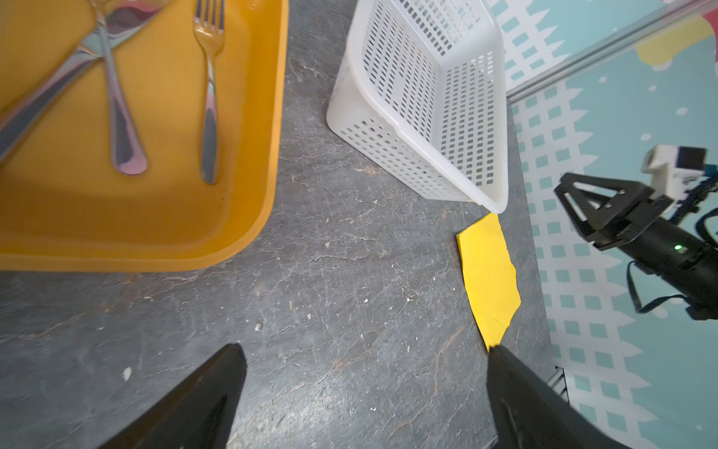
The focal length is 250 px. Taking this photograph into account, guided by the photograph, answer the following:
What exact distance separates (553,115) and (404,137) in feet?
2.416

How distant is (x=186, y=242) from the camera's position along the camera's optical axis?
0.185m

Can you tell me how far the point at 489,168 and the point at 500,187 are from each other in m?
0.033

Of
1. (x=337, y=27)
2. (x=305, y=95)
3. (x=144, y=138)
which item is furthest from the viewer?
(x=337, y=27)

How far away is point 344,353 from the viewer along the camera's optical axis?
0.255 metres

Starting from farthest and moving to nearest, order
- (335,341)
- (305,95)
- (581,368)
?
(581,368) > (305,95) > (335,341)

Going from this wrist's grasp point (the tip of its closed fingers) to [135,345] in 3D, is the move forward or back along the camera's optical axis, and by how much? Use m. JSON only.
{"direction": "forward", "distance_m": 0.066}

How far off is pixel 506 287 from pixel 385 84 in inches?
17.28

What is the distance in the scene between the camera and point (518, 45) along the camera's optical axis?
618mm

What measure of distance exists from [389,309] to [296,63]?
0.286 metres

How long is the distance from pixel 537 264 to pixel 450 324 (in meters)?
0.442

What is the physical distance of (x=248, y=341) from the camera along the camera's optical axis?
0.202m

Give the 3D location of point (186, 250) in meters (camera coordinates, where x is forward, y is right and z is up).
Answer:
(0.182, -0.129, -0.022)

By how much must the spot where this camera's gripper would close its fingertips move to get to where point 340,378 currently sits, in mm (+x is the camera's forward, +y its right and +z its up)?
(154, -21, -99)

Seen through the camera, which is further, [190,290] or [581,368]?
[581,368]

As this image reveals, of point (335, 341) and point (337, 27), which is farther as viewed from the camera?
point (337, 27)

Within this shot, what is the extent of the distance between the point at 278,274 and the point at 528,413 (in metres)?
0.199

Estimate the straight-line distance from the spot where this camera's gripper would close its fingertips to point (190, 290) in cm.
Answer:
15.5

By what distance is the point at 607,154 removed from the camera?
61.2cm

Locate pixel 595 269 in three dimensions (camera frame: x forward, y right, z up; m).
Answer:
(0.612, 0.568, -0.120)

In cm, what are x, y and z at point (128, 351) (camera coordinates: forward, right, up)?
(15.8, -14.8, -7.9)

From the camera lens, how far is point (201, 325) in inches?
7.26

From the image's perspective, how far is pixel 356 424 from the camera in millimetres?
250

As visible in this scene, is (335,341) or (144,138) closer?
(144,138)

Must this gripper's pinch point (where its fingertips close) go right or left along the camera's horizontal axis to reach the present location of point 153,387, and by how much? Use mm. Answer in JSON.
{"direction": "left", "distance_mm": 136}

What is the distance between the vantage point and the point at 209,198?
200 mm

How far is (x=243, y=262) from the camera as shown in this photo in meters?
0.210
